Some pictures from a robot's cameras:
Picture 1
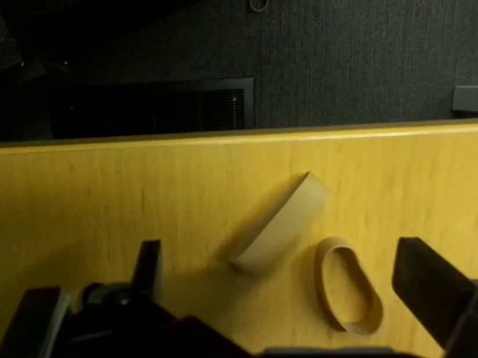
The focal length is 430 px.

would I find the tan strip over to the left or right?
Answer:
right
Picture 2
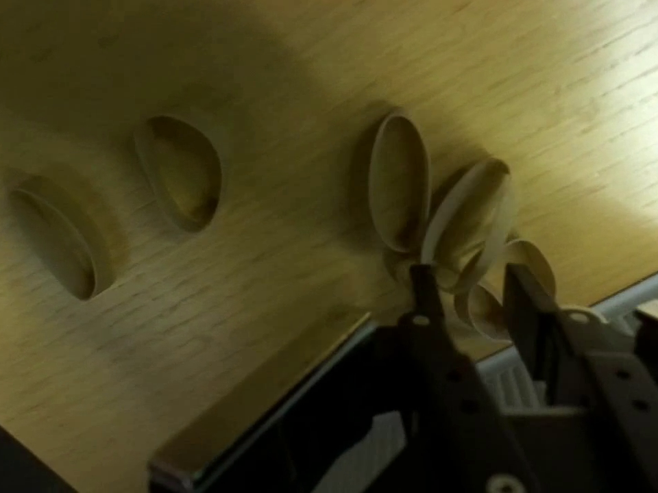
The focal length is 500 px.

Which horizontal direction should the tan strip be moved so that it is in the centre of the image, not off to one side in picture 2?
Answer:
right
